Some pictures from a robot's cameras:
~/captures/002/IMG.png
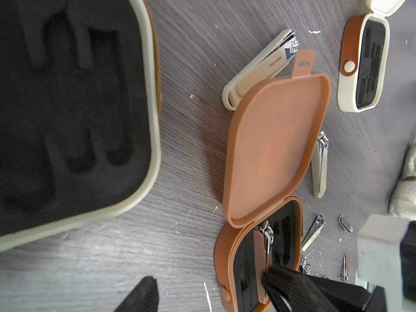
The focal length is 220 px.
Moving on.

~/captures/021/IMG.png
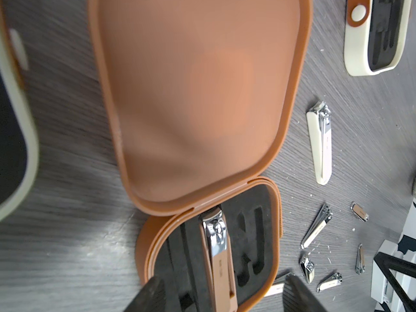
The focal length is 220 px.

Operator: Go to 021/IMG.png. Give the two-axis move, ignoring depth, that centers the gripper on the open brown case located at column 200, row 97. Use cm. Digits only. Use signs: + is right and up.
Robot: -0.8, 7.0
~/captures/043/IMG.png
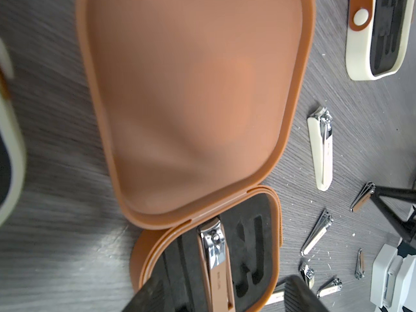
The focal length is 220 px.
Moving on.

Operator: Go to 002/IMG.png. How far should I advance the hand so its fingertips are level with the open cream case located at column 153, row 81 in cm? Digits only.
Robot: 4.8
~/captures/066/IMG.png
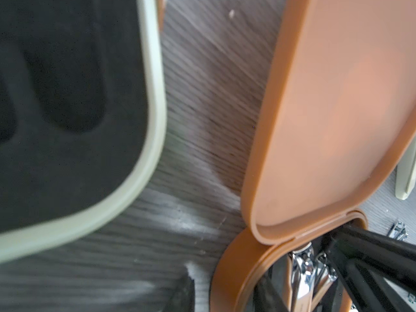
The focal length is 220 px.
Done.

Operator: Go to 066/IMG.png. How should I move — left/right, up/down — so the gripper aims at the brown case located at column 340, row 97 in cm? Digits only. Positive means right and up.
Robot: 4.1, 7.5
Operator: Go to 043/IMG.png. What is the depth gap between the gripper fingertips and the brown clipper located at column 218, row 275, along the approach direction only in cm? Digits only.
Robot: 3.1
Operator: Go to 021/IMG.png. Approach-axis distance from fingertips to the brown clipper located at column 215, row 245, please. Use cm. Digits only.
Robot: 3.8
